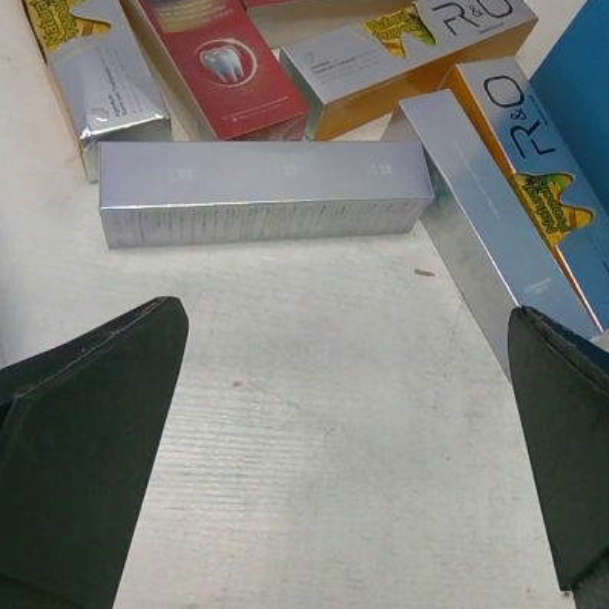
To centre the paler grey box at pixel (103,83) in a zoomed-in view, which direction should the image itself be dragged, left or right? right
To move the paler grey box at pixel (103,83) to the centre of the picture, should it be slid right or left? right
Within the frame, could more equal-width items be lined up side by side to the right of the long silver cardboard toothpaste box at pixel (175,194) than to its left? yes
